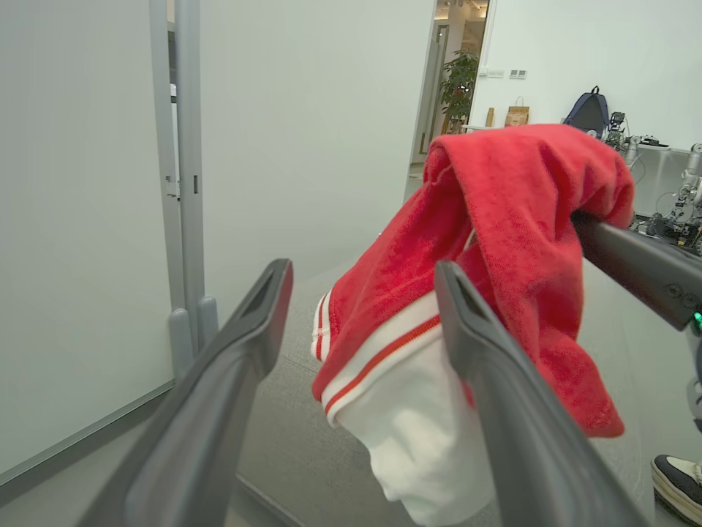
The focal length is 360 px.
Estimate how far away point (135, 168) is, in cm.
58.7
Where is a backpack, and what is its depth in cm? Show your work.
Pixel: (589, 112)
Endpoints: (576, 102), (609, 124)
Size in pixels = sqrt((609 - 576)^2 + (124 - 102)^2) = 40 px
Real size: about 34.8 cm
Distance from the camera = focal length * real size / size in pixels = 360 * 34.8 / 40 = 313.2 cm
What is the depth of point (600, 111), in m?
3.072
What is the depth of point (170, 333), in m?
0.744
